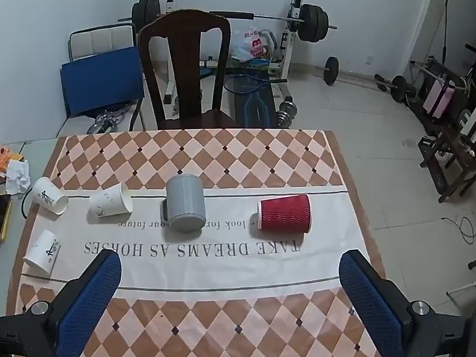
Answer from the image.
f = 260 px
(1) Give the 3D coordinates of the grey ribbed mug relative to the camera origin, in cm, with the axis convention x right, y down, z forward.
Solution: (-8.8, 5.0, 52.1)
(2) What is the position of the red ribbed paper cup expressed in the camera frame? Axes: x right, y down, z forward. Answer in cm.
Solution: (11.4, 7.4, 52.9)
